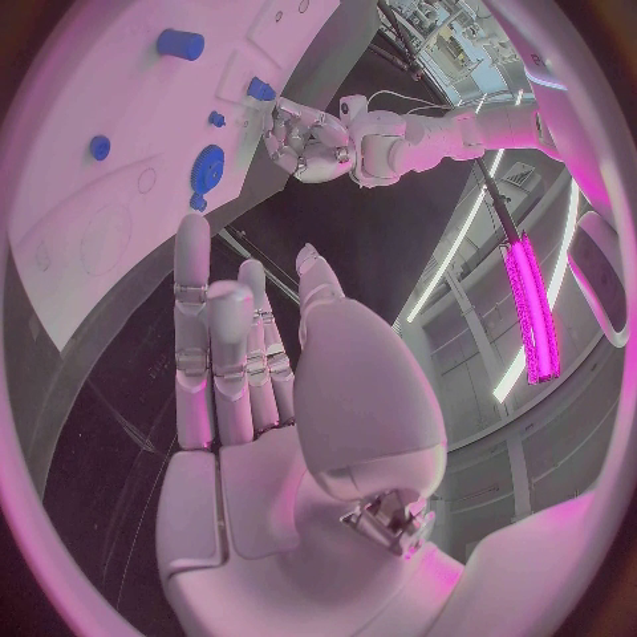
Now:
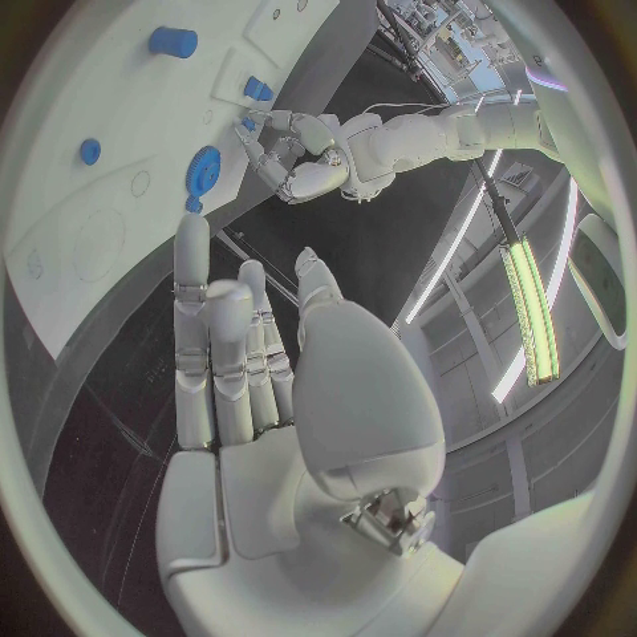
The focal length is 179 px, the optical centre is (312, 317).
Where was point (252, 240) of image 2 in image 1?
[254, 238]
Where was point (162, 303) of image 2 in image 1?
[165, 300]
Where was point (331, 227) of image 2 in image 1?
[332, 226]
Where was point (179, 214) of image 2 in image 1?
[183, 212]
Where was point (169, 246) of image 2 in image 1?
[172, 244]
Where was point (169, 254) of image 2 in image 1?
[171, 252]
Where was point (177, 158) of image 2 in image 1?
[182, 156]
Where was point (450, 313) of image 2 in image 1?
[451, 312]
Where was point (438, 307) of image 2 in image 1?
[439, 306]
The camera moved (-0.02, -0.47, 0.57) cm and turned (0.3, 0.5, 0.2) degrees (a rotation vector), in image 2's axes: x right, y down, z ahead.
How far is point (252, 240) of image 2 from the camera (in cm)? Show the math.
In image 1: (254, 238)
Lens distortion: too large to triangulate
Depth by eye ≈ 105.1 cm
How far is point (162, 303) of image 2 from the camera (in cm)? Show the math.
In image 1: (165, 300)
Lens distortion: too large to triangulate
Depth by eye ≈ 63.5 cm
